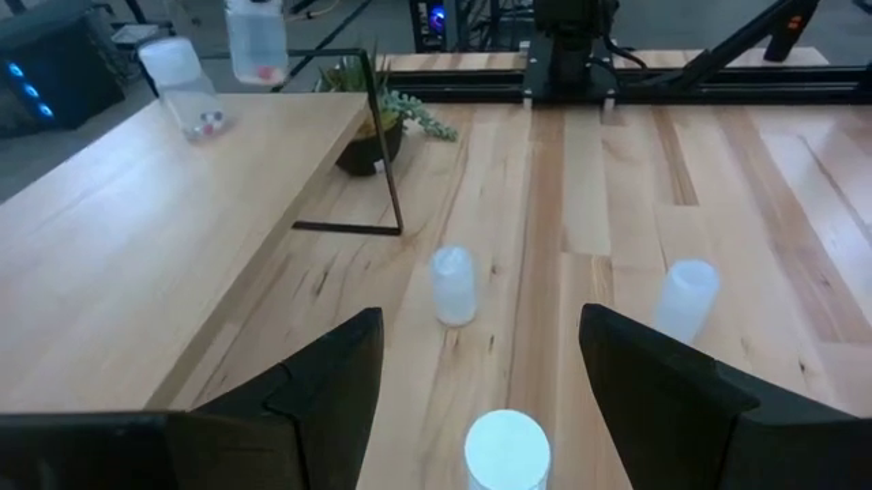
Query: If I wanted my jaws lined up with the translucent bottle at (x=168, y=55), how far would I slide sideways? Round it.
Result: Roughly 19 centimeters left.
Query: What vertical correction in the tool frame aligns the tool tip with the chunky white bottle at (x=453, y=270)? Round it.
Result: You'd move 7 centimeters down.
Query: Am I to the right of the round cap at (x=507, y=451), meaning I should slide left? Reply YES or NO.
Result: NO
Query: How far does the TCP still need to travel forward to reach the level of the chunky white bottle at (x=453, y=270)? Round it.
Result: 20 centimeters forward.
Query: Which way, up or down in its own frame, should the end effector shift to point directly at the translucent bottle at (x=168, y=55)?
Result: You'd move up.
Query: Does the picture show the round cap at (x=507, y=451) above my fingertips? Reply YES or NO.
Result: NO.
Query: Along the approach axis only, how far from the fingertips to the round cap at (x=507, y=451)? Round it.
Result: 6 centimeters from the fingertips.
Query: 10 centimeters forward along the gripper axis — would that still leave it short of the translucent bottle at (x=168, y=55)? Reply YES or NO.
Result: YES
